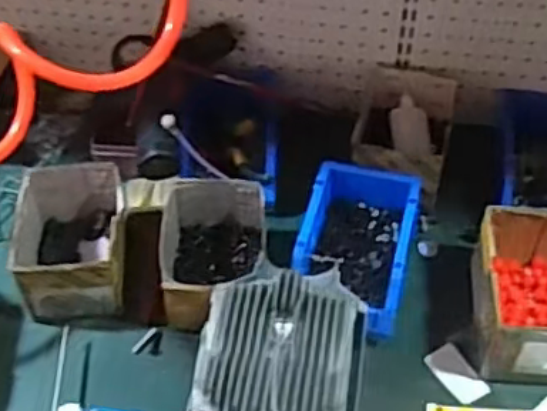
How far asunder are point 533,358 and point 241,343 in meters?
0.316

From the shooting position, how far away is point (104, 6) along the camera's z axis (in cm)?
102.4

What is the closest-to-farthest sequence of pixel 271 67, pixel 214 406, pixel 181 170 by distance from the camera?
1. pixel 214 406
2. pixel 181 170
3. pixel 271 67

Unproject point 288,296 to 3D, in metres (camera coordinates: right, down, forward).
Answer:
(0.012, 0.077, 0.689)

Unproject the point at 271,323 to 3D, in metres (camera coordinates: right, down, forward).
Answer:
(-0.002, 0.097, 0.673)

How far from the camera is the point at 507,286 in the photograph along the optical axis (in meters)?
0.886

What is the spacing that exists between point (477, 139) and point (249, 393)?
0.474m

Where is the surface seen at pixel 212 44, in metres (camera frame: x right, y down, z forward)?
(-0.076, -0.200, 1.004)

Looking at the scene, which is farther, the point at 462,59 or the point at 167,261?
the point at 462,59

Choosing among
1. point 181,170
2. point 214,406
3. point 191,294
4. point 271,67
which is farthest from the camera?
point 271,67

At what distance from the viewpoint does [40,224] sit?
0.948 meters

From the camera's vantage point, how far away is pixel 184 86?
3.343 ft

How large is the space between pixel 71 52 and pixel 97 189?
26.0 cm

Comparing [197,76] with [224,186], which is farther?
[197,76]

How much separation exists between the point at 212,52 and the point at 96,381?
0.427m

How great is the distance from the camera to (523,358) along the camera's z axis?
31.71 inches

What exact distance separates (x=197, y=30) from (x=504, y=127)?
0.390 metres

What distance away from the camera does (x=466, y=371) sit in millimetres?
848

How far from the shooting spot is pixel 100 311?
0.870 m

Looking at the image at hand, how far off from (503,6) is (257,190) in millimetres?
347

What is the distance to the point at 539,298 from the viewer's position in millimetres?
880

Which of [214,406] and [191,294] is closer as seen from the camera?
[214,406]

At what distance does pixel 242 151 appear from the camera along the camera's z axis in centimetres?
101.3
